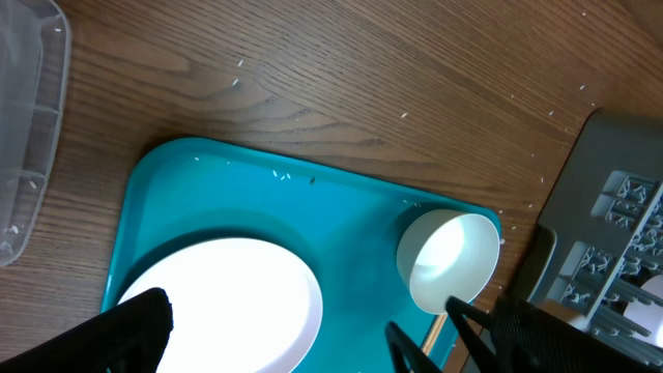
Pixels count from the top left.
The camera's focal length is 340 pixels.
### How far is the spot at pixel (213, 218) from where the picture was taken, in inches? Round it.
11 inches

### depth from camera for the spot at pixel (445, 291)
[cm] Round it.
39 centimeters

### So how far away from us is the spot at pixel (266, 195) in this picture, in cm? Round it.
30 centimeters

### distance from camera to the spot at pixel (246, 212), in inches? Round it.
12 inches

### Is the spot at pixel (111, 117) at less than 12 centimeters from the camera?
no

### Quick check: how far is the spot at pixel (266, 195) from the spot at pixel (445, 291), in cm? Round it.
24 centimeters

